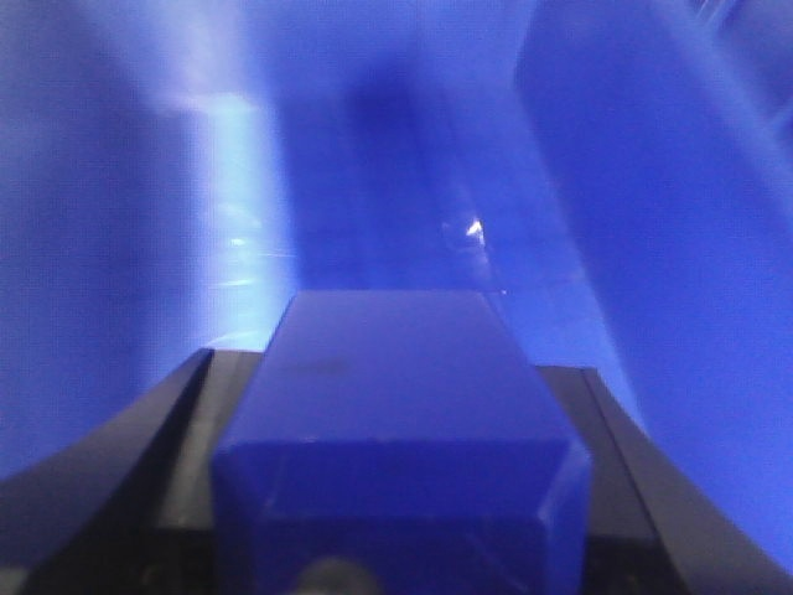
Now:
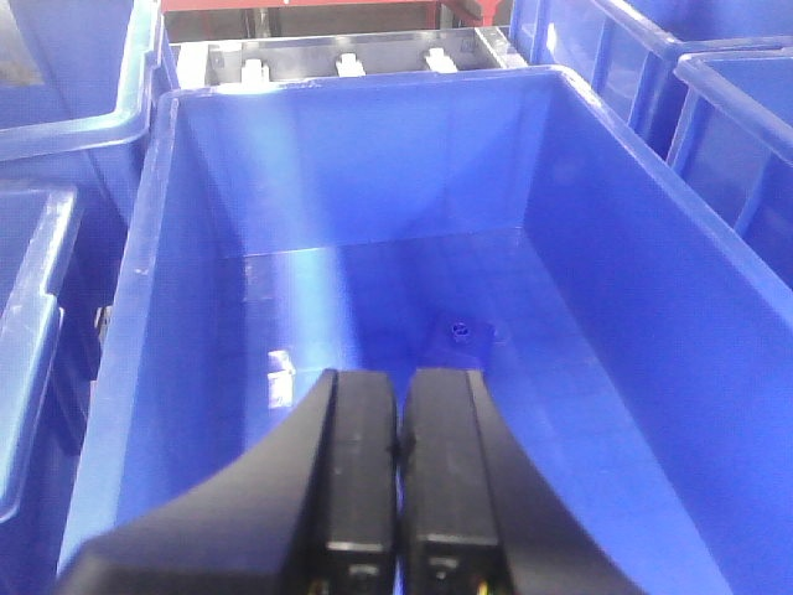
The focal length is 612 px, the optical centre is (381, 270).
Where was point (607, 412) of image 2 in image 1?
[587, 346]
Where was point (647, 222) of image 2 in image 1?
[687, 139]
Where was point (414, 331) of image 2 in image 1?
[367, 230]
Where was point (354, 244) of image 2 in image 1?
[298, 100]
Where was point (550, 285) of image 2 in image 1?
[540, 166]
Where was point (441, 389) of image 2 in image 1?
moved
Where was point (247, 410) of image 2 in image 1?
[156, 343]
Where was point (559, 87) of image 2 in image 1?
out of view
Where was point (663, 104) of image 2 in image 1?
out of view
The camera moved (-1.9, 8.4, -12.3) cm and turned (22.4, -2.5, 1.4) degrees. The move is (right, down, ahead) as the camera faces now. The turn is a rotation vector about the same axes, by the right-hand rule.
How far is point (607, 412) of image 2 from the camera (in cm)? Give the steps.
Match in image 1: (587, 346)
Lens distortion: small
Corrected for the turn = (587, 346) rotated by (-22.4, 2.5, -1.4) degrees = (654, 613)
Parallax in y = 613 - 412 = 201 px
Pixels from centre = 613 - 270 = 343 px
Depth = (focal length * move down - pixels from centre * move ahead) / parallax = (612 * 8.4 - 343 * (-12.3)) / 201 = (5140.8 - (-4218.9)) / 201 = 9359.7 / 201 = 46.6 cm
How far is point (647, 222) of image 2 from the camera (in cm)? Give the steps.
Match in image 1: (687, 139)
Lens distortion: small
Corrected for the turn = (687, 139) rotated by (-22.4, 2.5, -1.4) degrees = (718, 373)
Parallax in y = 373 - 222 = 151 px
Pixels from centre = 373 - 270 = 103 px
Depth = (focal length * move down - pixels from centre * move ahead) / parallax = (612 * 8.4 - 103 * (-12.3)) / 151 = (5140.8 - (-1266.9)) / 151 = 6407.7 / 151 = 42.4 cm
